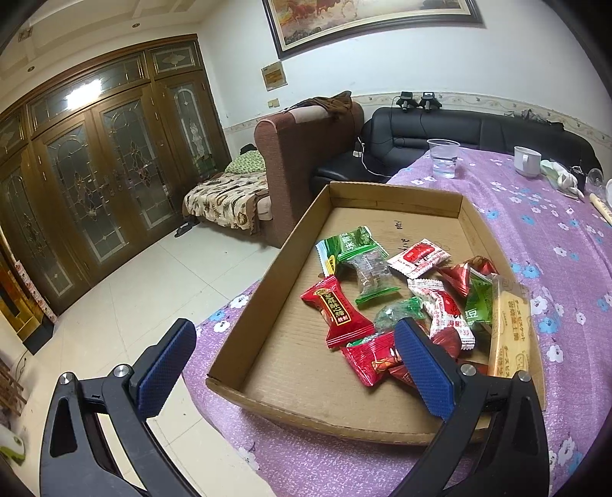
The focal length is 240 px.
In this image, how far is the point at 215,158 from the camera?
3.01 metres

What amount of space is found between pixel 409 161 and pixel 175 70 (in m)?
3.05

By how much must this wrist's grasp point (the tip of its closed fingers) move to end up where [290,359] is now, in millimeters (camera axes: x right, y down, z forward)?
(-2, 44, 26)

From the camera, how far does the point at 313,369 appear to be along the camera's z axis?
148mm

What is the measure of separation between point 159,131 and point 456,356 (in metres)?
3.21

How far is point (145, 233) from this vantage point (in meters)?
2.49

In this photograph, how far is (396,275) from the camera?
20.5cm

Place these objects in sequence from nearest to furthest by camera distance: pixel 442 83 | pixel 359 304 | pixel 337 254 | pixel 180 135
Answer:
pixel 359 304 < pixel 337 254 < pixel 442 83 < pixel 180 135

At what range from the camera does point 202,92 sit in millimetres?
2545

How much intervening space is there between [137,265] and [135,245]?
404 millimetres

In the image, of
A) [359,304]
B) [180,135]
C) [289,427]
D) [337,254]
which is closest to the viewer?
[289,427]

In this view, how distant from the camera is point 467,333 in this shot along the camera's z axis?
0.396 feet

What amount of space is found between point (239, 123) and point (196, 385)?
3.24 meters

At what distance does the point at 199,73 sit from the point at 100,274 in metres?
2.93

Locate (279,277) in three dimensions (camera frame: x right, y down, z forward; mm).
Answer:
(-13, 23, 200)

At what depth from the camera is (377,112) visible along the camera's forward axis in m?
1.46

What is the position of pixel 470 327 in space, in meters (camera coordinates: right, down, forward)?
(0.124, 0.054, 0.126)

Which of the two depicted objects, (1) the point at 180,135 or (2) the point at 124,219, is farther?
(1) the point at 180,135

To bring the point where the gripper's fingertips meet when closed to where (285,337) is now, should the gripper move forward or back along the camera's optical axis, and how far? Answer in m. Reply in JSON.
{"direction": "forward", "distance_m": 0.043}

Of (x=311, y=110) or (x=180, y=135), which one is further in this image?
(x=180, y=135)

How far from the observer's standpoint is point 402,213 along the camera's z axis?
0.30 m

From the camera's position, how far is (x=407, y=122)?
4.242 feet

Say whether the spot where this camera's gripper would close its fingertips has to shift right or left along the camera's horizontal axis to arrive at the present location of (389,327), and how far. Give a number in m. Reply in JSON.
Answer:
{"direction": "right", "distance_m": 0.066}

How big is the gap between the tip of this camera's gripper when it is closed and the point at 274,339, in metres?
0.06

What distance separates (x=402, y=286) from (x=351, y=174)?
1.26 metres

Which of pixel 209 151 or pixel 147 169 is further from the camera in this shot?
pixel 209 151

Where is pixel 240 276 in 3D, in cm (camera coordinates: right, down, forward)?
(-37.3, 17.8, 159.5)
